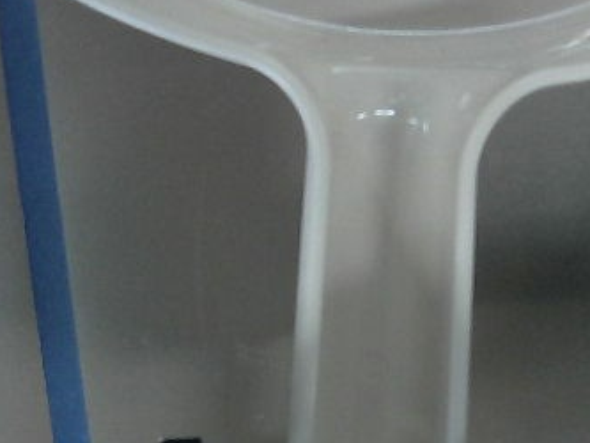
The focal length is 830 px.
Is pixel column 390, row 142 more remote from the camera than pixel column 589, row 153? No.
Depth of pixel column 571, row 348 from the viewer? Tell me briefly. The depth at pixel column 571, row 348 is 21.9cm.
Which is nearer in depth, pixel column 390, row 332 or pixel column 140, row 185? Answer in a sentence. Depth-wise, of pixel column 390, row 332 and pixel column 140, row 185, the nearer is pixel column 390, row 332.
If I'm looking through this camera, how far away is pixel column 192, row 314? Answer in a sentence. As far as I can tell, pixel column 192, row 314 is 22.2cm from the camera.
